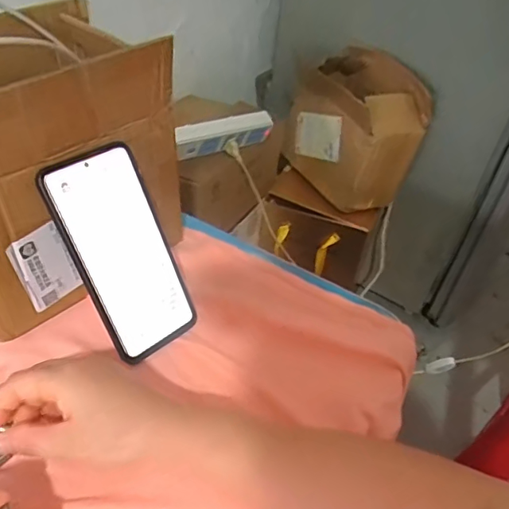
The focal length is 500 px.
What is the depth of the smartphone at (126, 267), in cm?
39.5
